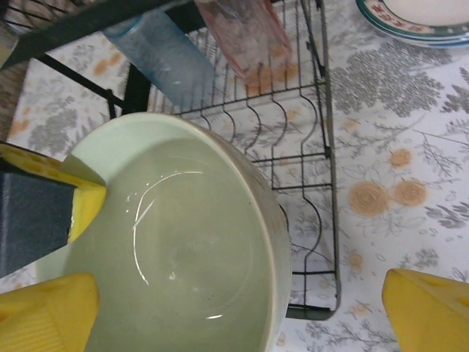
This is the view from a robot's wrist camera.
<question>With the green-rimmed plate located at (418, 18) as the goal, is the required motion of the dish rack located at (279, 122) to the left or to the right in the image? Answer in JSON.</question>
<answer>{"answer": "right"}</answer>
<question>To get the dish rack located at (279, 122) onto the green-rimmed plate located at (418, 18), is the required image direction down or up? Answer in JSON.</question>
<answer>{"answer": "up"}</answer>
